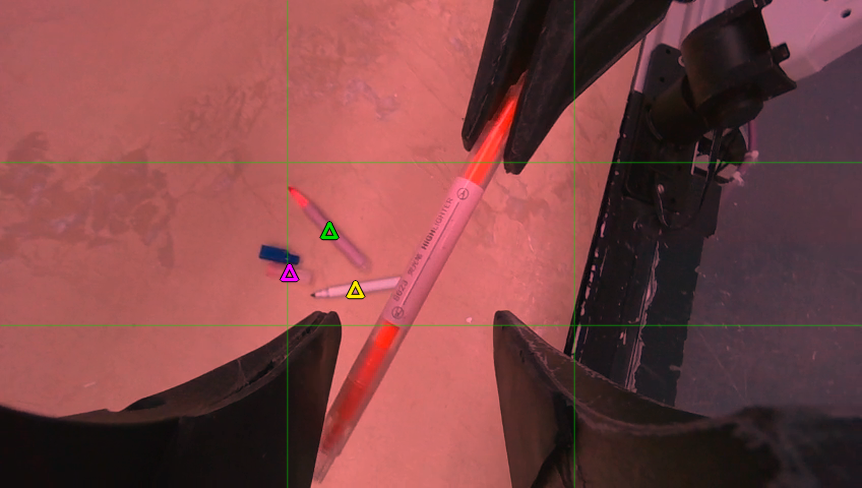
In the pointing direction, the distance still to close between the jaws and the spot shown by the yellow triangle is 0.155 metres.
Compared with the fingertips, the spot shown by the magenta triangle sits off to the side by 0.124 metres left.
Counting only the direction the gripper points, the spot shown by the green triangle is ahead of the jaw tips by 0.200 metres.
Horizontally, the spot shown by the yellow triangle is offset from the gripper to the left.
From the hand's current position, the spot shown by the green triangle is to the left.
